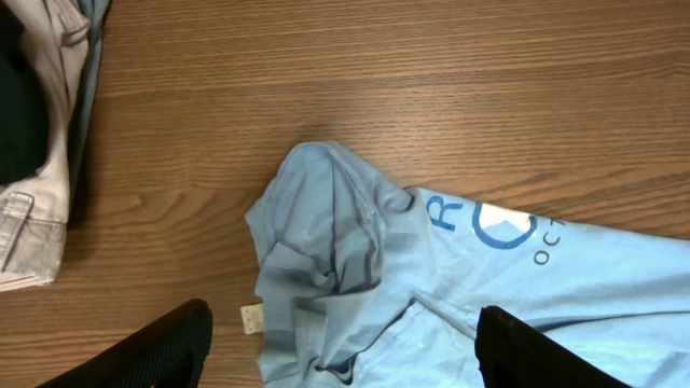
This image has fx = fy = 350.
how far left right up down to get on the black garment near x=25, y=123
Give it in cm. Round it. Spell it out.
Twenty-one centimetres to the left, then two centimetres up.
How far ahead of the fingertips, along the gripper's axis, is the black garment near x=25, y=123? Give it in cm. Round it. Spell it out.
Fifteen centimetres.
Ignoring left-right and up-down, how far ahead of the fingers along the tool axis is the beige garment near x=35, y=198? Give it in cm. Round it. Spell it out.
Fifteen centimetres.
